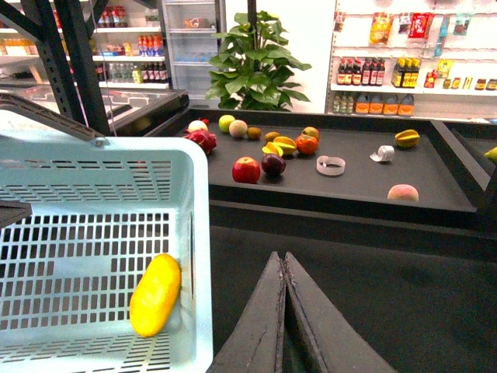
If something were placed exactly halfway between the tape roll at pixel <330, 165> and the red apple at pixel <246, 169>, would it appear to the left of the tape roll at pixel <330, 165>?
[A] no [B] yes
B
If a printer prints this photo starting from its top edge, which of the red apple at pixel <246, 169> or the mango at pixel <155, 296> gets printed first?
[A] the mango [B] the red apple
B
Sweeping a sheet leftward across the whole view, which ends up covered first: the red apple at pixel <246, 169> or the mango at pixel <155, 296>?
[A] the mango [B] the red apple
B
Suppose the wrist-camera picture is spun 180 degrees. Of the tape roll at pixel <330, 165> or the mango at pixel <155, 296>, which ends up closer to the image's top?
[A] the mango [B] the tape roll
A
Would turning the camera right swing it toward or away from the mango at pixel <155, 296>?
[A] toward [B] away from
B
